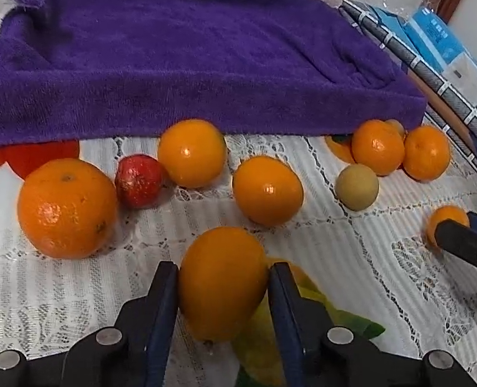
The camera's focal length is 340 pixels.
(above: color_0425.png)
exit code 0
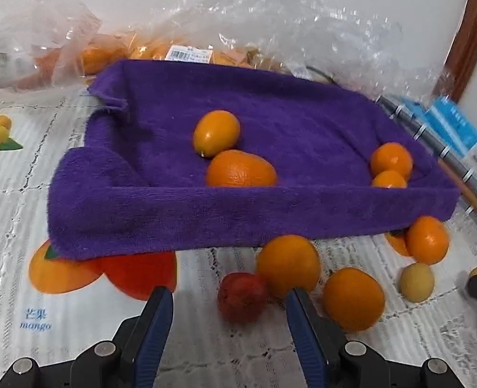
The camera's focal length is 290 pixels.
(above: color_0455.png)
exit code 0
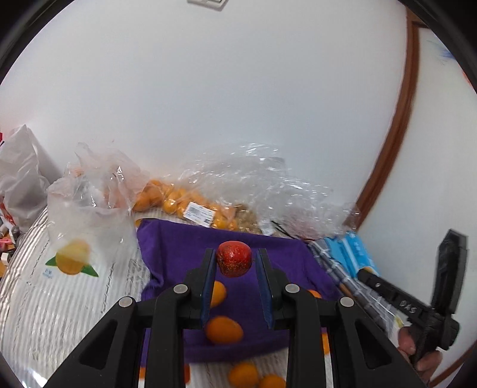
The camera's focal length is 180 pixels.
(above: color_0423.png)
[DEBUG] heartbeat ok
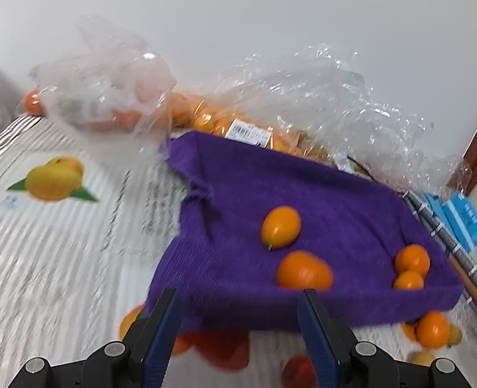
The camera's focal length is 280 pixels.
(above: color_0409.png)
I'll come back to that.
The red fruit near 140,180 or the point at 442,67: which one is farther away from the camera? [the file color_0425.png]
point at 442,67
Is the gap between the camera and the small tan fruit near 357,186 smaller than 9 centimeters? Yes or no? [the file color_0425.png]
no
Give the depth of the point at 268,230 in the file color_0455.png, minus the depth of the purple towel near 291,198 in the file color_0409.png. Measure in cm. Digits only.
-16.6
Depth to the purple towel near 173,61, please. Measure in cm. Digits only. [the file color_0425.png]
23.2
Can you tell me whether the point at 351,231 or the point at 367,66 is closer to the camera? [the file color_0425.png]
point at 351,231
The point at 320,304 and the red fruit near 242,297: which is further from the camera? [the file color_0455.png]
point at 320,304
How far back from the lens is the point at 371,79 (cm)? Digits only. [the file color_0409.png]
47.1
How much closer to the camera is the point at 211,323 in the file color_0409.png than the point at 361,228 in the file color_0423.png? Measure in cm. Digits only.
49.9
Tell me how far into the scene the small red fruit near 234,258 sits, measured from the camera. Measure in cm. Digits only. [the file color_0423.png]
11.6
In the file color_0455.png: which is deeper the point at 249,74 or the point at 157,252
point at 249,74
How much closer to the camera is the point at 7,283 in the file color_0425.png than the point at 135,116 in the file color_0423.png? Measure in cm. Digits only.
21.7
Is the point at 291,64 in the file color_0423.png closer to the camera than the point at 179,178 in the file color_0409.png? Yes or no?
no
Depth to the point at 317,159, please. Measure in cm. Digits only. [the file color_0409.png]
41.1
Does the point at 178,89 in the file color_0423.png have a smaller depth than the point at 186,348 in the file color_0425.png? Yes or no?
no
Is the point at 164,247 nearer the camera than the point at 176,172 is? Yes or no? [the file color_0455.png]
yes
